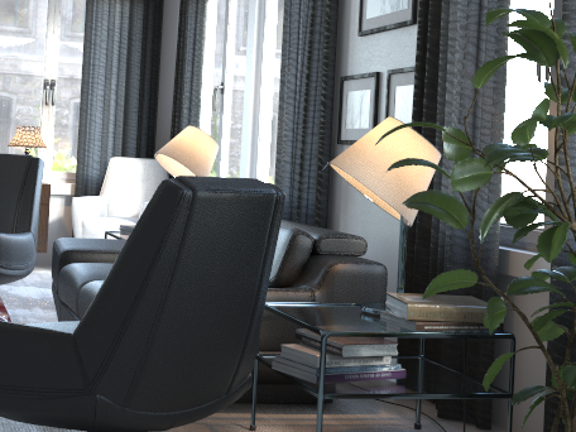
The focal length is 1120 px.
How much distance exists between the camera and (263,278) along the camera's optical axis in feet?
9.36

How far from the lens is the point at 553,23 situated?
2.64 meters

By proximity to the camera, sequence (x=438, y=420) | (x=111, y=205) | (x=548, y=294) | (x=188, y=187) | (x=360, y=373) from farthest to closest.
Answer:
(x=111, y=205) → (x=438, y=420) → (x=548, y=294) → (x=360, y=373) → (x=188, y=187)

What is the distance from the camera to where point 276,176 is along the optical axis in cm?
595

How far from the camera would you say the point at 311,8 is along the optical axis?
18.1 ft

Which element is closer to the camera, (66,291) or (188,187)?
(188,187)

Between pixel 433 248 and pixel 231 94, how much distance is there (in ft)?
11.3

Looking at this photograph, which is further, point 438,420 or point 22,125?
point 22,125

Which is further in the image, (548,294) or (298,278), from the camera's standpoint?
(298,278)

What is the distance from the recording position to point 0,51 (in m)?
8.05

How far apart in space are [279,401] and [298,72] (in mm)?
2222

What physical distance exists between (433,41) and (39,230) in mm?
4225

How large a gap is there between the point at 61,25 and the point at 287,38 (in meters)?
2.93

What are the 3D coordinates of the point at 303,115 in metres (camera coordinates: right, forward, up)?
(0.08, 5.54, 0.50)

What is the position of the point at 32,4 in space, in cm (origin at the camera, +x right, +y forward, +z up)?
(-190, 810, 157)

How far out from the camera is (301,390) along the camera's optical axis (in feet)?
13.3

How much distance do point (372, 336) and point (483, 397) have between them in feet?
1.26

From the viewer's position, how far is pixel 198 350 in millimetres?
2771

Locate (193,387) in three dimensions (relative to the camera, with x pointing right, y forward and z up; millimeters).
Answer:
(-236, 2826, -424)

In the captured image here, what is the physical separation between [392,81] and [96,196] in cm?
366

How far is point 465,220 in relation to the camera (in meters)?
2.76

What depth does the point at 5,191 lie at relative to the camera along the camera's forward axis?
590cm

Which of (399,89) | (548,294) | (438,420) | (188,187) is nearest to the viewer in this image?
(188,187)
